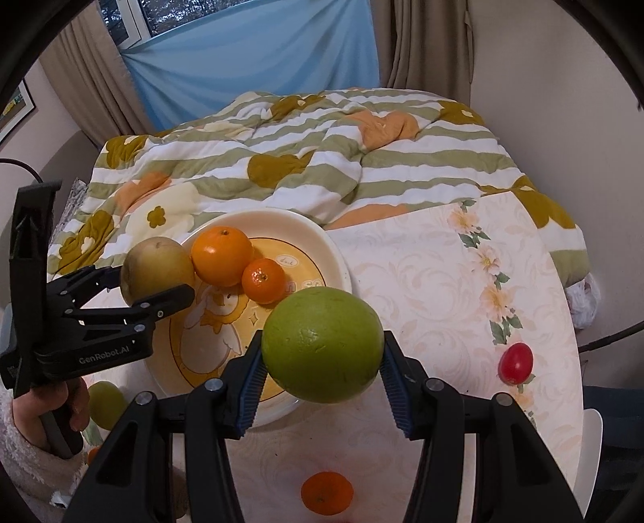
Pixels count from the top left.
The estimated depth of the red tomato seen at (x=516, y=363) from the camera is fourteen centimetres.
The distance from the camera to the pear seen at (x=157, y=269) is seventeen centimetres.
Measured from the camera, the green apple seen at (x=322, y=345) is nine centimetres away.
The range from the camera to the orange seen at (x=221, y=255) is nineteen centimetres.
